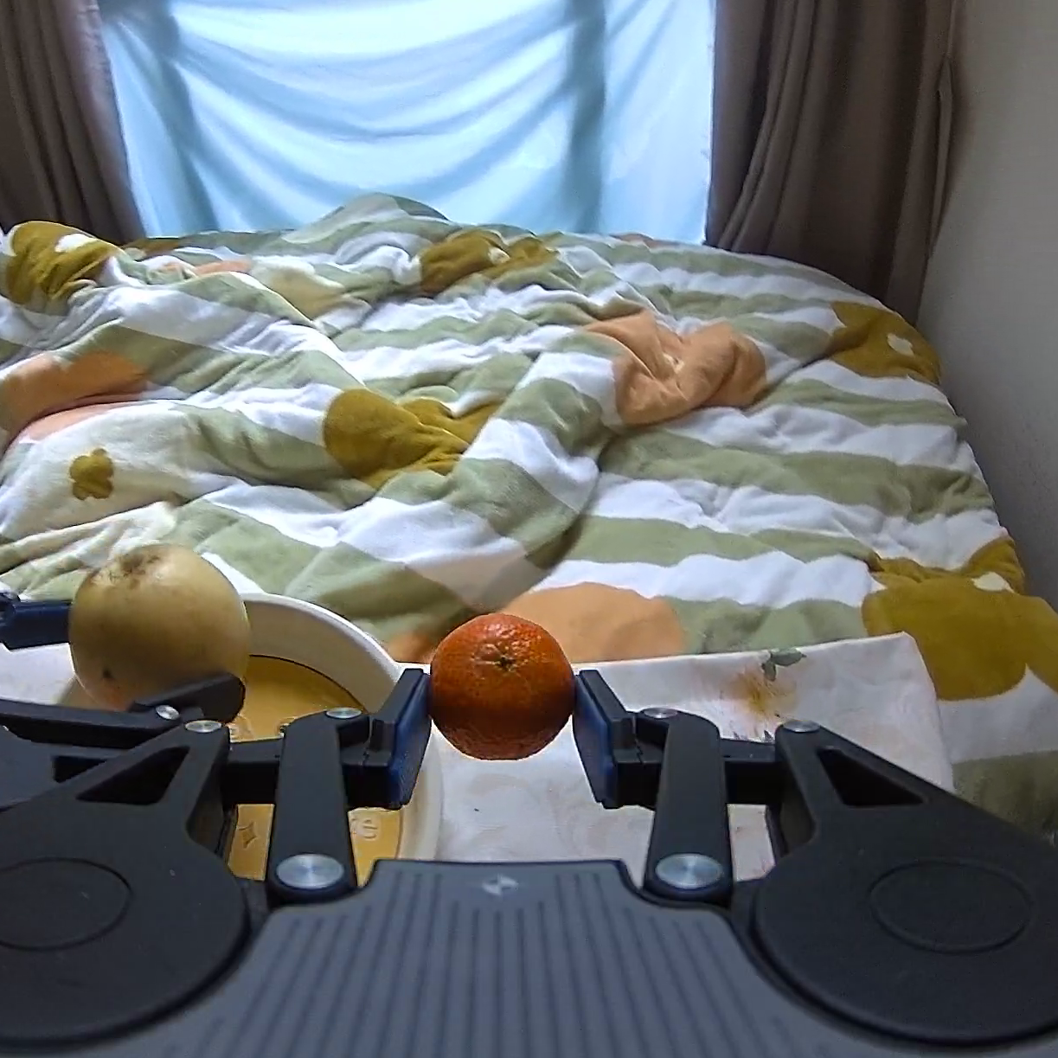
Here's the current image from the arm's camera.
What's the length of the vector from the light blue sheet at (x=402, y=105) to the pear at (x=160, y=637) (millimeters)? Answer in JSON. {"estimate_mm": 1250}
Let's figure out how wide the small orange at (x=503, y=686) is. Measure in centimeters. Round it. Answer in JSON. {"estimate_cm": 3}
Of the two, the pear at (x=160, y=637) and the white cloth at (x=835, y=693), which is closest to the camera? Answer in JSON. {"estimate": "pear"}
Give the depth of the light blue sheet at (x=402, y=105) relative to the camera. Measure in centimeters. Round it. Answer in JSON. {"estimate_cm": 106}
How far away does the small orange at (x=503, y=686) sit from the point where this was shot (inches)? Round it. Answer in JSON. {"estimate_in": 5}
